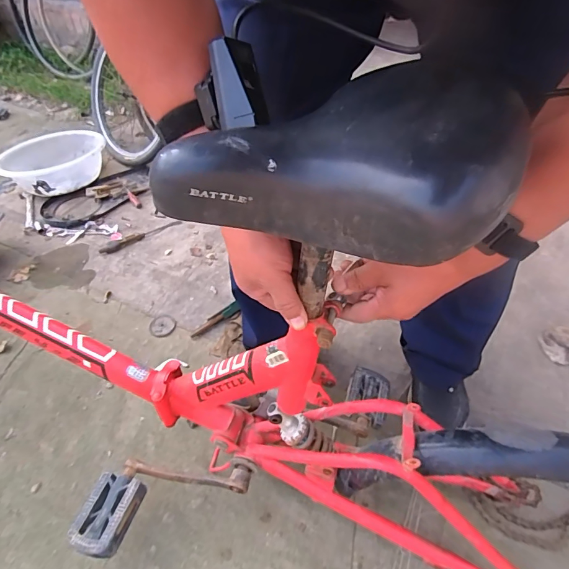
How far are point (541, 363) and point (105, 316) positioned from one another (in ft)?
3.128

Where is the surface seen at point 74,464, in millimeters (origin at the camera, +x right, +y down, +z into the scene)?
(-357, 305, 667)

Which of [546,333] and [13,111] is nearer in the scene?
[546,333]

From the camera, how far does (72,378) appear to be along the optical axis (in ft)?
2.586

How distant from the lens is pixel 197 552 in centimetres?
58.1

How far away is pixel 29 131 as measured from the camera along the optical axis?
1.568 metres

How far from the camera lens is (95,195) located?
48.09 inches

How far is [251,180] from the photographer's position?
243 mm

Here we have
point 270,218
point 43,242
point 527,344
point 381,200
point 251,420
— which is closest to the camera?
point 381,200

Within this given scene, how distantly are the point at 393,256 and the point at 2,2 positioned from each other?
2696 millimetres

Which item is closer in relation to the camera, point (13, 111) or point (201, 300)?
point (201, 300)

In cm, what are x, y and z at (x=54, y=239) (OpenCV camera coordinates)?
(-66.0, -12.9, 110.2)

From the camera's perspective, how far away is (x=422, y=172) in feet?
0.678

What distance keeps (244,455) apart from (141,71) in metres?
0.502

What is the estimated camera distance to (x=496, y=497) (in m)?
0.618

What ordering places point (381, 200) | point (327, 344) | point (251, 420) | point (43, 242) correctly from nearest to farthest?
point (381, 200)
point (327, 344)
point (251, 420)
point (43, 242)

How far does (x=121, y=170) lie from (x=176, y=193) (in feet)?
4.265

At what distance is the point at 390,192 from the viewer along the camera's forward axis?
21.6 centimetres

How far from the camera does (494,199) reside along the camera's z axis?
20.0 cm

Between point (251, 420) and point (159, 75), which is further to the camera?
point (251, 420)

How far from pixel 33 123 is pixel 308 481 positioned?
1.802 m

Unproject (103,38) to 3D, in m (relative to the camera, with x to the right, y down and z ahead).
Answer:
(-0.133, -0.181, 0.278)

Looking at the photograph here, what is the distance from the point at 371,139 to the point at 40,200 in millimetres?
1281
